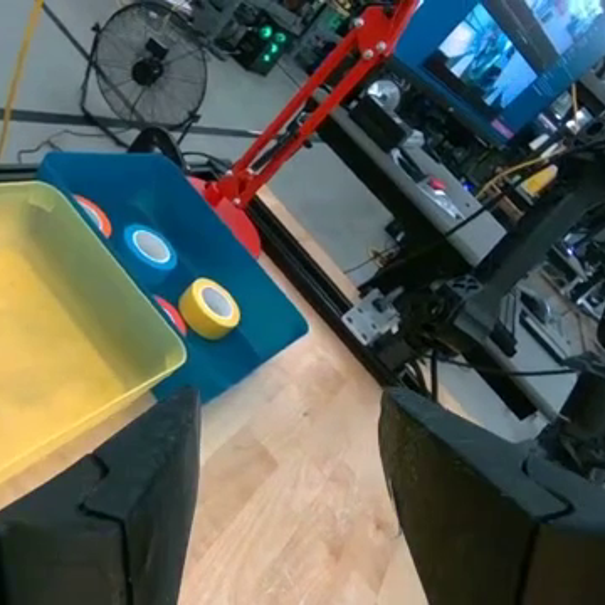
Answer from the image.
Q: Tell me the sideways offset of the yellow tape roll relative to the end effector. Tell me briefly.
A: Maybe 4.0 centimetres to the left.
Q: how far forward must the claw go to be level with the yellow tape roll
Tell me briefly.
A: That'd be 41.4 centimetres.
